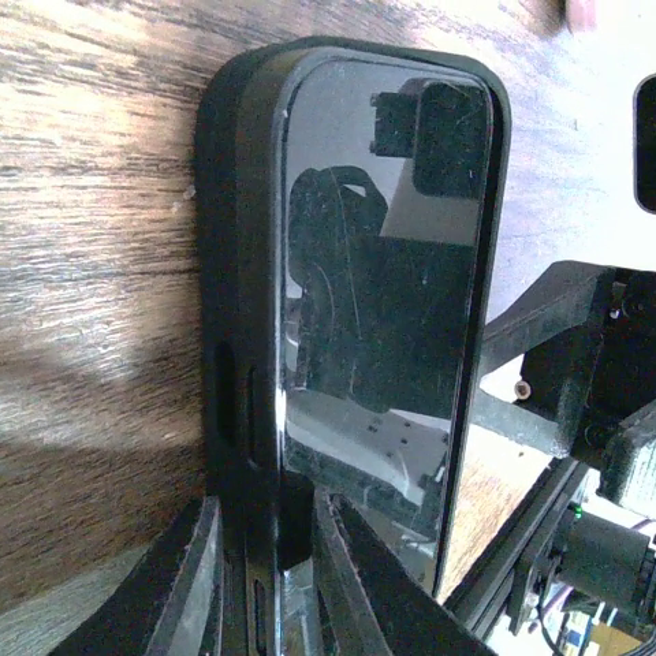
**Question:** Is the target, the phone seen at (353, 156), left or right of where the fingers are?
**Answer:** Right

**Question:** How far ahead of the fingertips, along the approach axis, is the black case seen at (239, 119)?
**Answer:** 0.7 cm

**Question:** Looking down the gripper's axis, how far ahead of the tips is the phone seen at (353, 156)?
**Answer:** 1.5 cm

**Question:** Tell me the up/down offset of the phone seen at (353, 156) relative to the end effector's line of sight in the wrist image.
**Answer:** Up by 6.1 cm

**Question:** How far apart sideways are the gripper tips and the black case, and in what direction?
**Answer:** Left by 0.4 cm

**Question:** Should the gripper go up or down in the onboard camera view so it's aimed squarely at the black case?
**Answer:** Up

